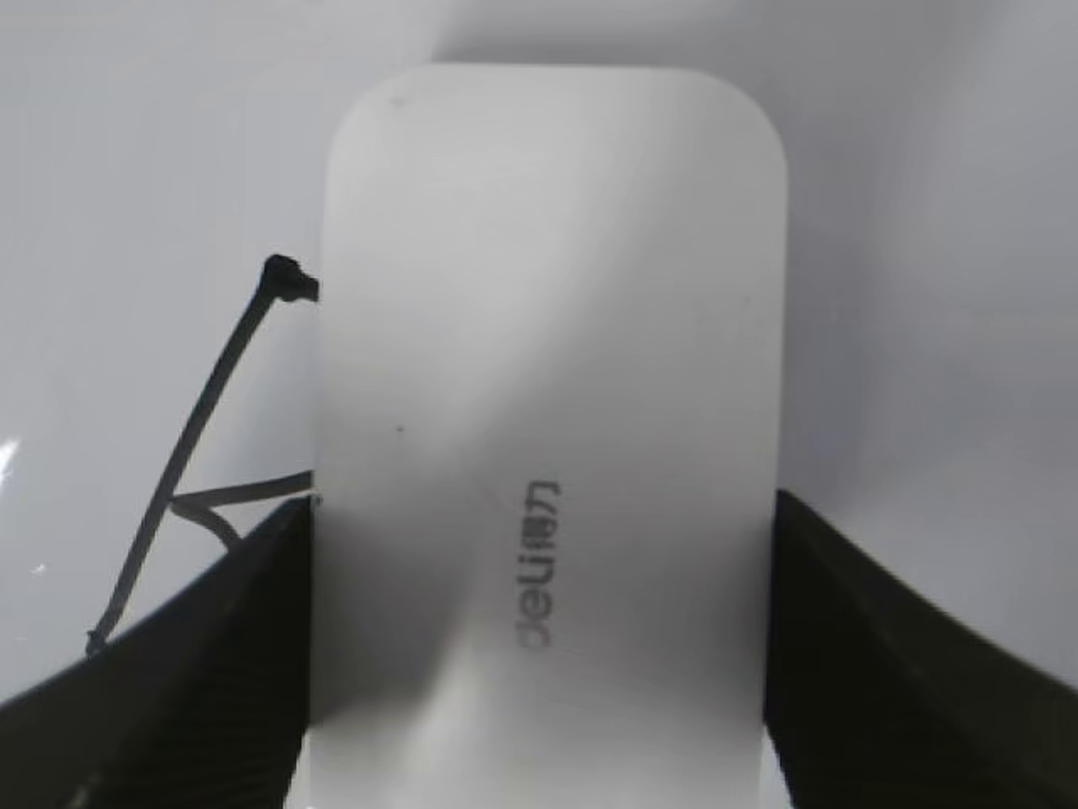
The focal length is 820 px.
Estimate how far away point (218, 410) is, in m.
0.146
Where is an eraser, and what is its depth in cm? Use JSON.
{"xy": [548, 423], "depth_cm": 10.7}
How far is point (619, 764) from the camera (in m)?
0.108
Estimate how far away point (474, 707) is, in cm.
10.8
